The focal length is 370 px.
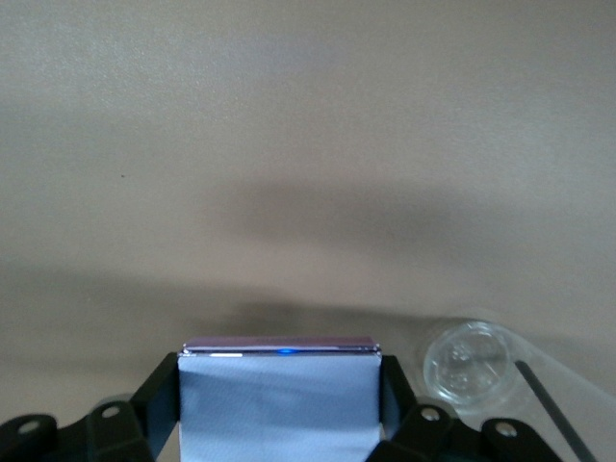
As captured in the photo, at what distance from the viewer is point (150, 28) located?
0.169 m

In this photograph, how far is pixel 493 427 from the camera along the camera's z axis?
0.329 ft

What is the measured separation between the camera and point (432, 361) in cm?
22.7

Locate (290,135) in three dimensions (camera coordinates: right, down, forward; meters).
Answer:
(-0.010, -0.049, 0.187)

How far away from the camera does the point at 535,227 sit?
21.2 cm

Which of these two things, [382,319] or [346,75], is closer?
[346,75]

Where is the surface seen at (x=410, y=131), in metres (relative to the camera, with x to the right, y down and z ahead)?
(0.052, -0.052, 0.192)

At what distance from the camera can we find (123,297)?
19.8 cm

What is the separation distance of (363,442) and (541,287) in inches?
5.98

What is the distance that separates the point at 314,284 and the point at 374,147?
8.0 cm

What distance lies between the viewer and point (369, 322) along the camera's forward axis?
216mm

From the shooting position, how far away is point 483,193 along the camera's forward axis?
0.671ft

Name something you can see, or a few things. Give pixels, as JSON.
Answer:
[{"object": "clear cup", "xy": [467, 366]}]

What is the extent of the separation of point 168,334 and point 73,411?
0.074 metres

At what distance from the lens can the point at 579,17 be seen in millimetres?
188

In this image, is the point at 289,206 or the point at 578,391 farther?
the point at 578,391

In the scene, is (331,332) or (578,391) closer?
(331,332)

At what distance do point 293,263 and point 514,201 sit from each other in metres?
0.128
